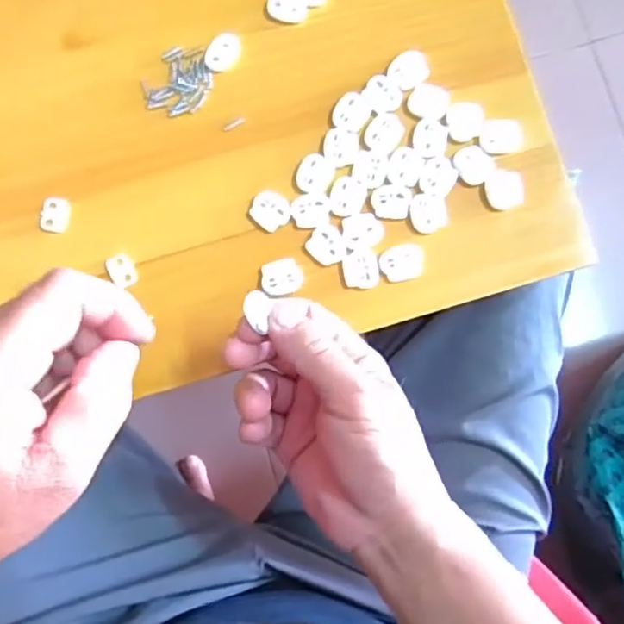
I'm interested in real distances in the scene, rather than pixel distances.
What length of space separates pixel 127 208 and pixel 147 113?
0.06 metres

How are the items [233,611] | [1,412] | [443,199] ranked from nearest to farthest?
[1,412] → [443,199] → [233,611]

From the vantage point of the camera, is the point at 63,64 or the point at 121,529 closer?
the point at 63,64

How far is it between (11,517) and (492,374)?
0.29 meters

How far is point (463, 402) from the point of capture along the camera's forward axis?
1.358 ft

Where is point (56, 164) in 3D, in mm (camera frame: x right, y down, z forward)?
(-149, -86, 373)

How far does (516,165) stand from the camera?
375 millimetres

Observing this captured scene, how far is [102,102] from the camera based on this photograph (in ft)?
1.24

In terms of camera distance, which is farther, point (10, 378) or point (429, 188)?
point (429, 188)

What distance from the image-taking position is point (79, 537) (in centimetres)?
44.8

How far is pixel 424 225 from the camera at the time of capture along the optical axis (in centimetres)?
36.7

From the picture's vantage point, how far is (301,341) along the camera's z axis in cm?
29.8

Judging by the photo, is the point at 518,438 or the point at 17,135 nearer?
the point at 17,135

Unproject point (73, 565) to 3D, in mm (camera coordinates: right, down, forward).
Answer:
(-163, 174, 439)

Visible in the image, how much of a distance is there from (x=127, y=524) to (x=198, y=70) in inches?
12.42

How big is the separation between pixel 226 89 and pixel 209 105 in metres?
0.01

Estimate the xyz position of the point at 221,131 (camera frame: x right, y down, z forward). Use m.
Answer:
(-0.053, -0.106, 0.377)

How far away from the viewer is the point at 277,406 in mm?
342

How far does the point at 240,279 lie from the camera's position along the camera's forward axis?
14.39 inches

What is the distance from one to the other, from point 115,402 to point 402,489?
13.0 centimetres

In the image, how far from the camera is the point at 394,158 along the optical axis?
1.218 feet

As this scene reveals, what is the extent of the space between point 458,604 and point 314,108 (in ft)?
0.91

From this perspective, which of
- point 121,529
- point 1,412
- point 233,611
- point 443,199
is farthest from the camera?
point 121,529
